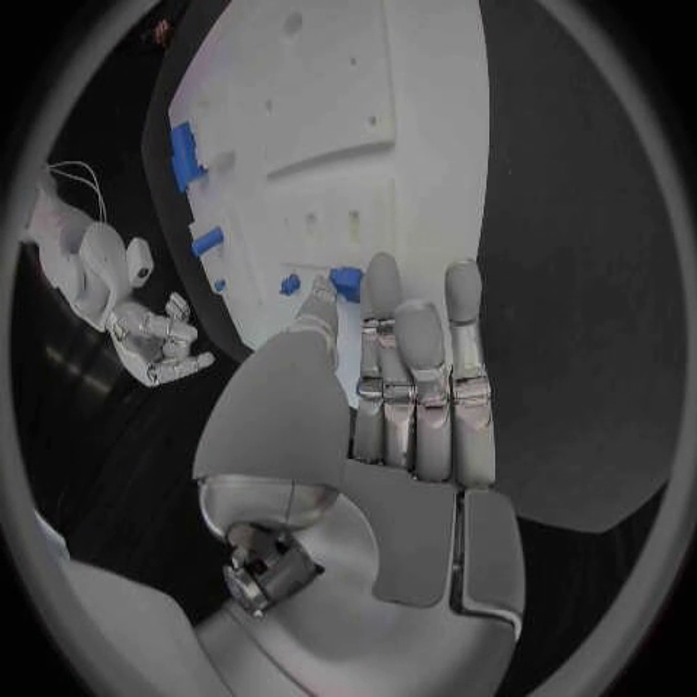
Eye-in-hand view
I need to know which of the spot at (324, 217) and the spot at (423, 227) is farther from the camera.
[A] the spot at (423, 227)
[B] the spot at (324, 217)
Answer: [B]
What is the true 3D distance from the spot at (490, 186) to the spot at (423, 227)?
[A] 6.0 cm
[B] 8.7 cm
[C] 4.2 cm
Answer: [C]
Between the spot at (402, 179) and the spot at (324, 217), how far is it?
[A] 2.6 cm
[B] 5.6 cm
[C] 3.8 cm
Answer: [B]
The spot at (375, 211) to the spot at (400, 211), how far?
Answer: 1.4 cm.
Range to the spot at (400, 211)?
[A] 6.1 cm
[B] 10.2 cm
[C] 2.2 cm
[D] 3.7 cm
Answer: [B]
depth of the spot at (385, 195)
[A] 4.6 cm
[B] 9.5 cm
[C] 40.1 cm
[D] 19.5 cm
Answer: [B]
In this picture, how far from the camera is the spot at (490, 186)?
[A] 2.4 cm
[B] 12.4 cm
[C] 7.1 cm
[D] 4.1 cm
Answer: [C]
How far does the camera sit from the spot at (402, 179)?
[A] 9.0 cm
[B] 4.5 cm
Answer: [A]
